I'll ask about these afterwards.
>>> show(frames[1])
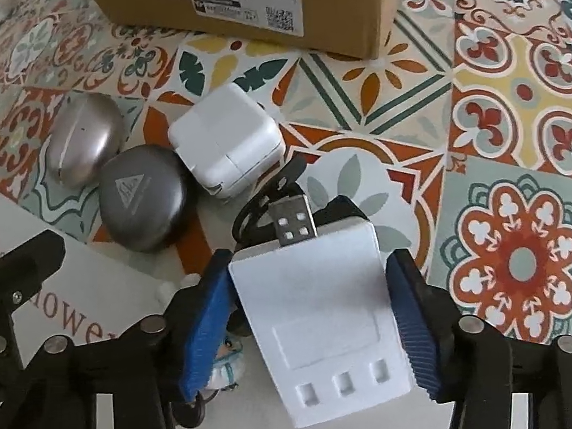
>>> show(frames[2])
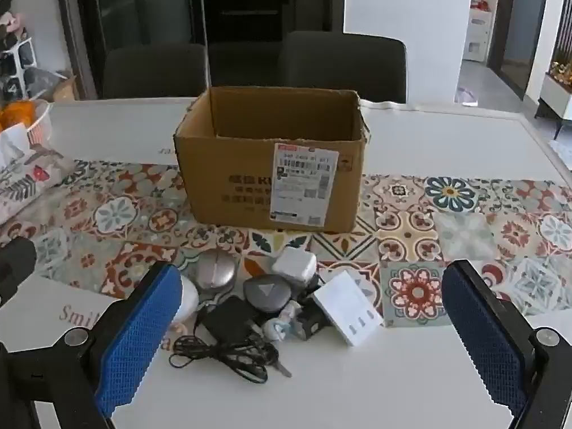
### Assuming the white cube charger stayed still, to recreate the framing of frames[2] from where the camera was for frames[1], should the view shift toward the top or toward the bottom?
toward the top

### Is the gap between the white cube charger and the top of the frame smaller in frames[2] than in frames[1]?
no

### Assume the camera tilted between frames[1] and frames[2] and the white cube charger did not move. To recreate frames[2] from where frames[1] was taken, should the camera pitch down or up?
up

